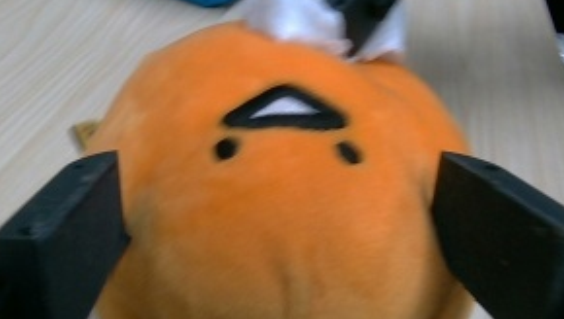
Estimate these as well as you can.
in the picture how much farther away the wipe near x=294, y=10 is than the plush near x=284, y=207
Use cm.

Approximately 3.3 centimetres.

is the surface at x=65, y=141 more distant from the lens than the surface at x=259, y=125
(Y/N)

Y.

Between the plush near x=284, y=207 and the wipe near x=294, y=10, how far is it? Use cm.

Approximately 6.4 centimetres.

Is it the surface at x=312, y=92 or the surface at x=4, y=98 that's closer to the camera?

The surface at x=312, y=92.

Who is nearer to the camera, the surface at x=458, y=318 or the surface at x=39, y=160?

The surface at x=458, y=318.

